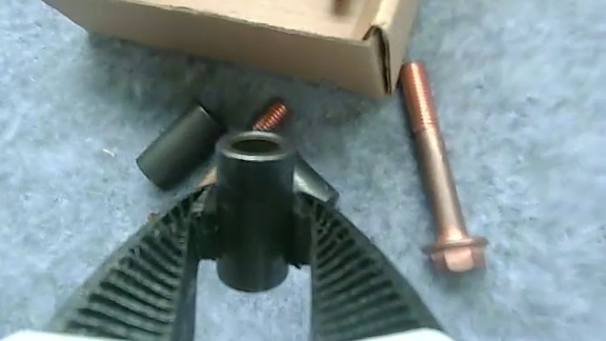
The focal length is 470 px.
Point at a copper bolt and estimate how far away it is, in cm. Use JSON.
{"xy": [455, 252], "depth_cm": 14.9}
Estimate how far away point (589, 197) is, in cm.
15.5
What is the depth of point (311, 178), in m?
0.168
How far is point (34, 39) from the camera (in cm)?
24.2
